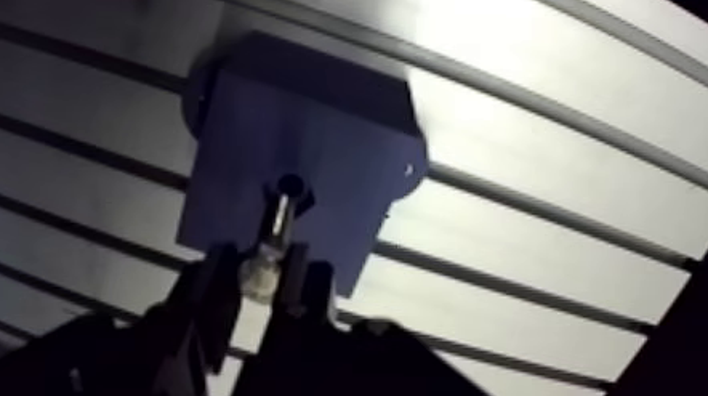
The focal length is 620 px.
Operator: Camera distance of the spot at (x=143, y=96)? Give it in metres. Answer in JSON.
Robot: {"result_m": 0.284}
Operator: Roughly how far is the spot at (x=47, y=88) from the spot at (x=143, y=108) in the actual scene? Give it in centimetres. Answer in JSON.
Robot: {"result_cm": 5.5}
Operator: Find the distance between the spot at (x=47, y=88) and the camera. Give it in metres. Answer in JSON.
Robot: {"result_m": 0.282}
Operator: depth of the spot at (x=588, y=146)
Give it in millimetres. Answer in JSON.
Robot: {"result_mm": 288}
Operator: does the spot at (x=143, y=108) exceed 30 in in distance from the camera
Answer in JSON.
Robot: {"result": false}
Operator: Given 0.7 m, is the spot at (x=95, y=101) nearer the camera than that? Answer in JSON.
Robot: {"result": true}
